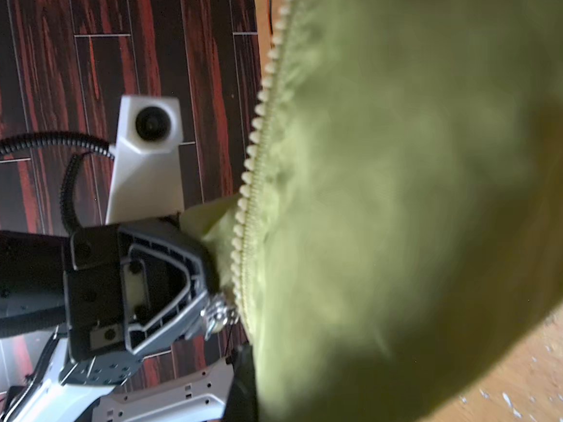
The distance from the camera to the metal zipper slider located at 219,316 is 6.8 inches.
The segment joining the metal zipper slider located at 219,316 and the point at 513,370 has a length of 8.0 inches.
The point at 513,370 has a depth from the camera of 9.4 inches.
